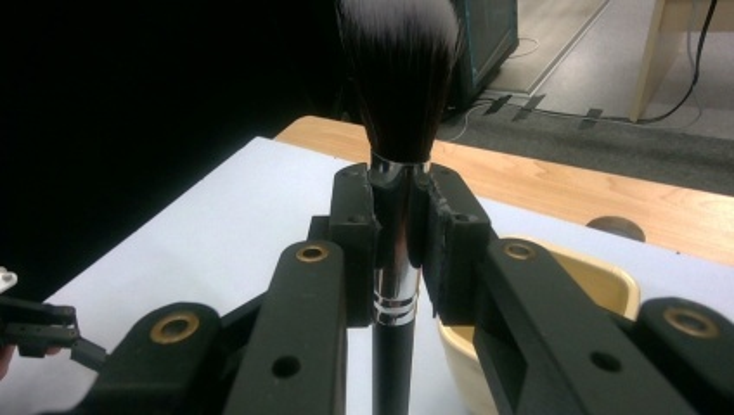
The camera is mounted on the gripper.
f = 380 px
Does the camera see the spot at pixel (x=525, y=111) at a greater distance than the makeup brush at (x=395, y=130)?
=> Yes.
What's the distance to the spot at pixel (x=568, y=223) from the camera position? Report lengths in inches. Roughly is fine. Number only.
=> 14
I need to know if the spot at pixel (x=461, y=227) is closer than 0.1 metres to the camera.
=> Yes.
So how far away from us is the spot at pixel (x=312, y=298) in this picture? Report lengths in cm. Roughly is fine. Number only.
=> 6
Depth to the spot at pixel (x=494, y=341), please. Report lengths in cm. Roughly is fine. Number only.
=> 8
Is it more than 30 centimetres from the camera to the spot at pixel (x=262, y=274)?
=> Yes.
